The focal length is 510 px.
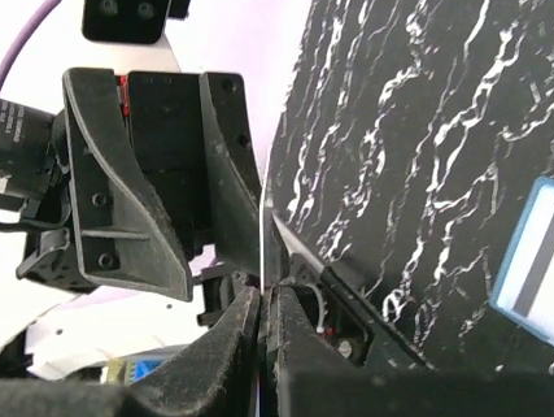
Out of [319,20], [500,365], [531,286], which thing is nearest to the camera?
[531,286]

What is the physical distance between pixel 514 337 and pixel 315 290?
26.1 cm

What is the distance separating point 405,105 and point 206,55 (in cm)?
34.4

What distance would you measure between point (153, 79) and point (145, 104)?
14mm

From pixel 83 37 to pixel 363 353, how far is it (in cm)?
39.6

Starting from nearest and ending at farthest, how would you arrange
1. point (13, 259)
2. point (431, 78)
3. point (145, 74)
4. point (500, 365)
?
point (145, 74) → point (500, 365) → point (13, 259) → point (431, 78)

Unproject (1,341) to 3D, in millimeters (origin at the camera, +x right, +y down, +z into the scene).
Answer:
(-250, 121, 462)

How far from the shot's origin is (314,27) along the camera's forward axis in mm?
720

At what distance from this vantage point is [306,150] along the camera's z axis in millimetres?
692

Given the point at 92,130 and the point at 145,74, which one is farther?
the point at 145,74

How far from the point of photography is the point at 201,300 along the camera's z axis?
1.735ft

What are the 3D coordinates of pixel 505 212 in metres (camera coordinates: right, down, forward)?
(0.176, 0.003, 0.387)

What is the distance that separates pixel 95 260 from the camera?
24.0cm

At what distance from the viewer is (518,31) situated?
401mm

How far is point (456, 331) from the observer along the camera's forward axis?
0.414m

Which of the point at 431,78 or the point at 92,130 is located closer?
the point at 92,130

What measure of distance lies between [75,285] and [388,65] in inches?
14.99

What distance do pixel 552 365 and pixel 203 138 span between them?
0.900 feet

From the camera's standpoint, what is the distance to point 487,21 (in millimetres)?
432

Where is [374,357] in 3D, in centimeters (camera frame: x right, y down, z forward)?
(9.9, 15.2, 50.9)

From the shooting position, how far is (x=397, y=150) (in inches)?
20.36

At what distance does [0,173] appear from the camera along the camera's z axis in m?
0.299

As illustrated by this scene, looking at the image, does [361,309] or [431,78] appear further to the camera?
[361,309]
